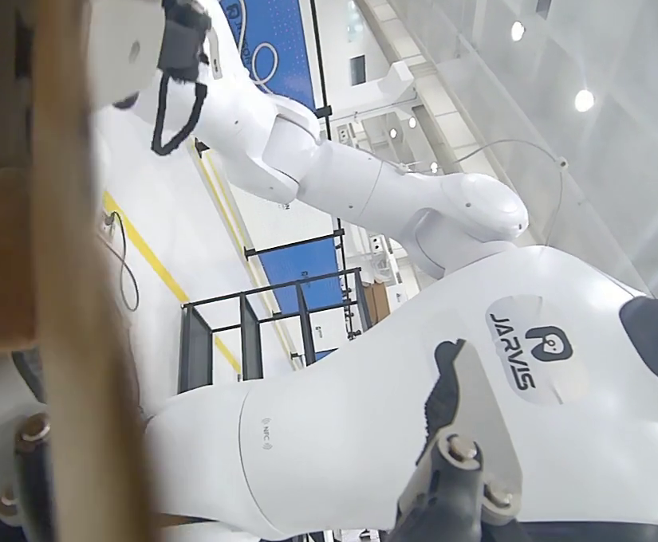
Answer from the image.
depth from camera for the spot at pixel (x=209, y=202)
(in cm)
333.3 centimeters

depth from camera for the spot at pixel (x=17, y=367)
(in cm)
7.4 centimeters

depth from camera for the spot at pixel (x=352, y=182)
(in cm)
46.8 centimeters

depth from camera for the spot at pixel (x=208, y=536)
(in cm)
44.6 centimeters

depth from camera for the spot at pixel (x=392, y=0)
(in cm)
610.5 centimeters

